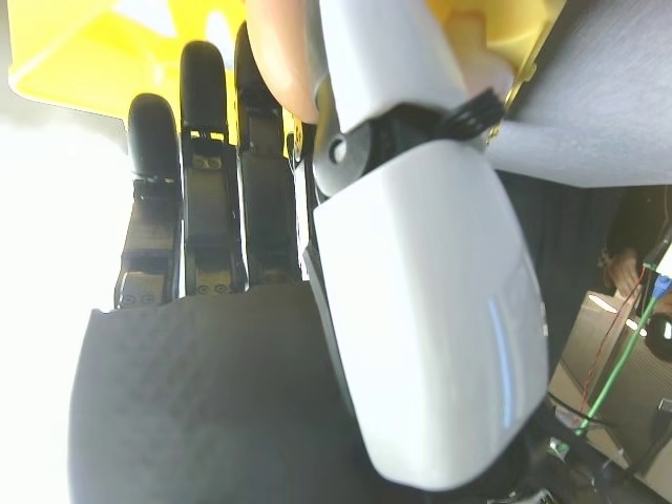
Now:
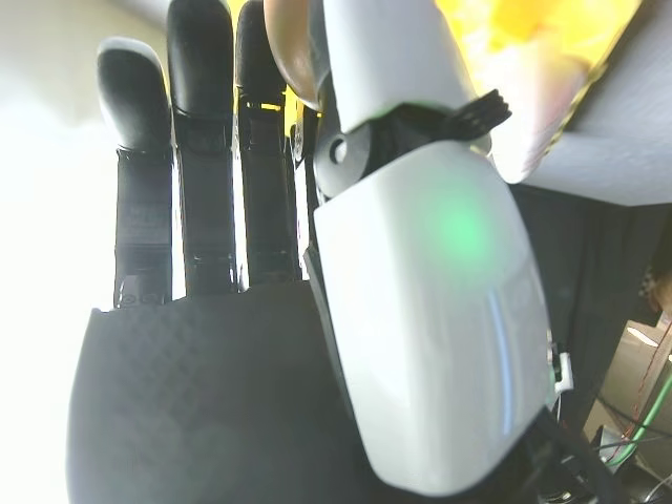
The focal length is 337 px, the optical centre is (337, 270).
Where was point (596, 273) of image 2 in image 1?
[555, 251]
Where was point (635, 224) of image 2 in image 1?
[593, 202]
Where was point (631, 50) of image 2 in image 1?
[560, 38]
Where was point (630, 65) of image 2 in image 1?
[561, 54]
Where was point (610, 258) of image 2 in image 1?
[568, 237]
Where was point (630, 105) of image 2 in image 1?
[568, 96]
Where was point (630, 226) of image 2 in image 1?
[588, 204]
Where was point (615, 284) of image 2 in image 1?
[573, 261]
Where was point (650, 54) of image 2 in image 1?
[581, 42]
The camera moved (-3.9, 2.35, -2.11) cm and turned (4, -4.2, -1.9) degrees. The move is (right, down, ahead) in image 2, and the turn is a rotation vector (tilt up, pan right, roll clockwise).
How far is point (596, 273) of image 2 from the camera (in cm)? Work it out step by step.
Same point in image 1: (555, 251)
Lens distortion: too large to triangulate
Depth: about 87.2 cm
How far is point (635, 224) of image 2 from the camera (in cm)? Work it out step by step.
Same point in image 1: (593, 202)
Lens distortion: too large to triangulate
Depth: about 84.8 cm
